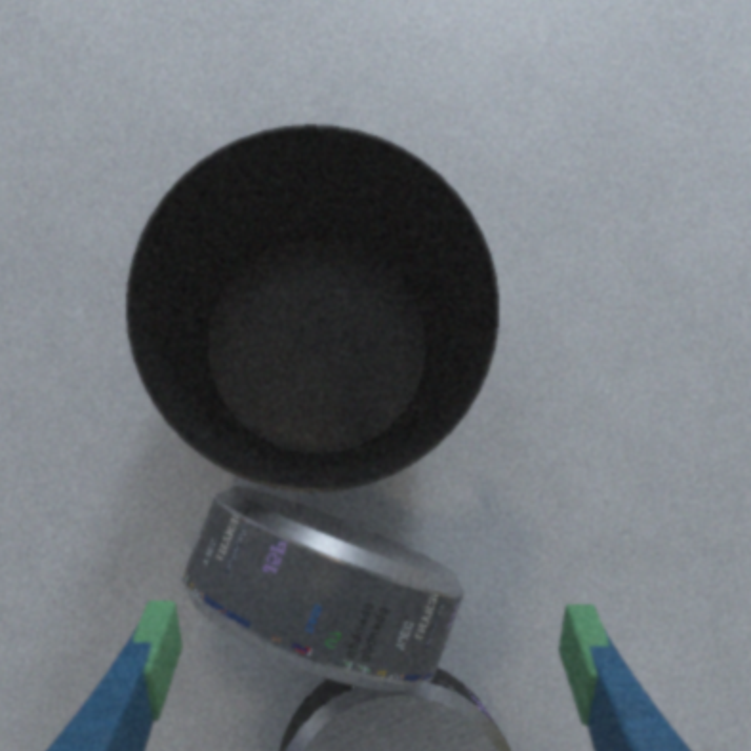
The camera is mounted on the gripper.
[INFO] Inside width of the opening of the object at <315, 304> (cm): 10.4 cm
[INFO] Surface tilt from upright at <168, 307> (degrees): 8°
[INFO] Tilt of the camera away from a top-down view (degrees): 8°
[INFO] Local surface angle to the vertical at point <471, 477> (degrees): 90°
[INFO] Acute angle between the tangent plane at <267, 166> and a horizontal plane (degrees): 86°
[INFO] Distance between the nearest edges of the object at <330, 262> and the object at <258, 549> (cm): 0.6 cm
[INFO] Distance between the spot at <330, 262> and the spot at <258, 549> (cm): 12.7 cm
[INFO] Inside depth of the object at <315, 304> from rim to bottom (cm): 7.2 cm
